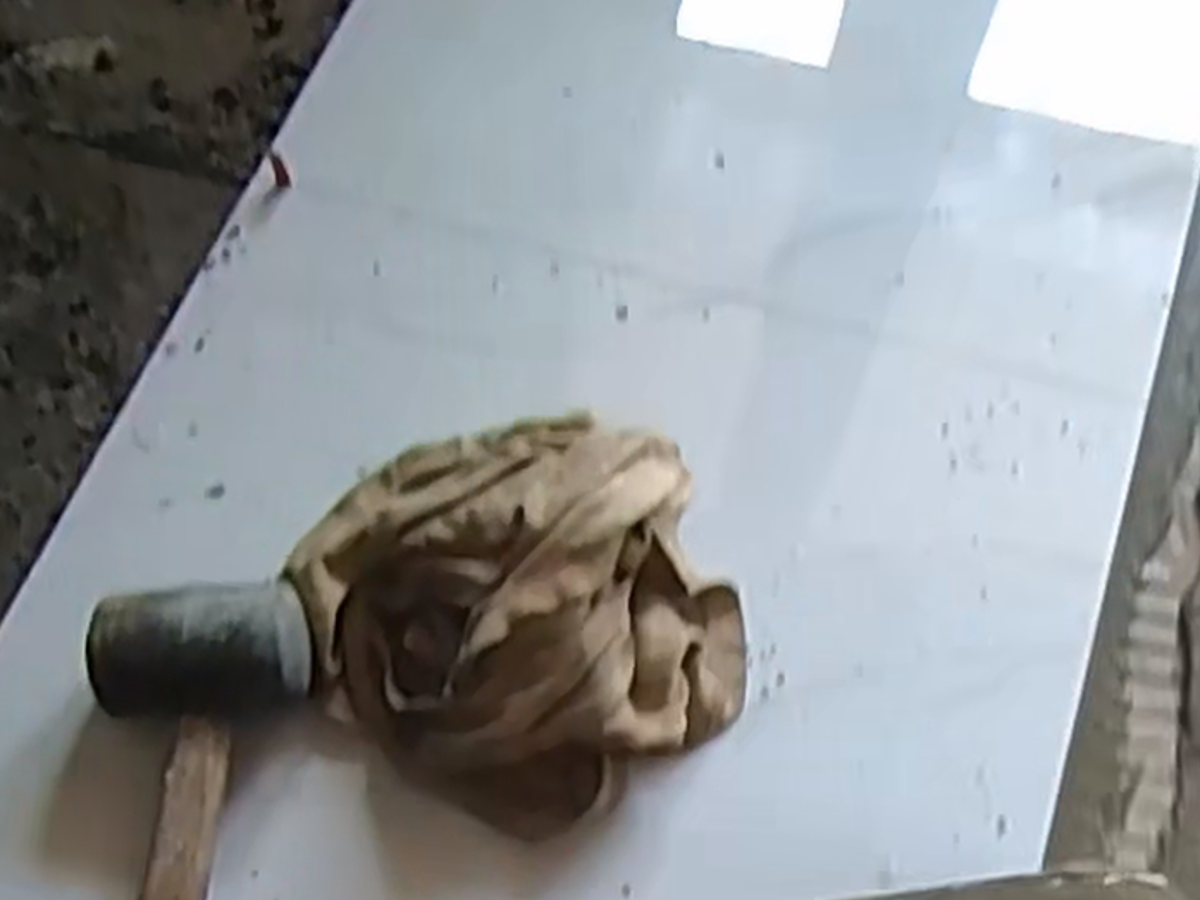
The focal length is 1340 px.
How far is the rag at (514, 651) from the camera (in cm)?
55.4
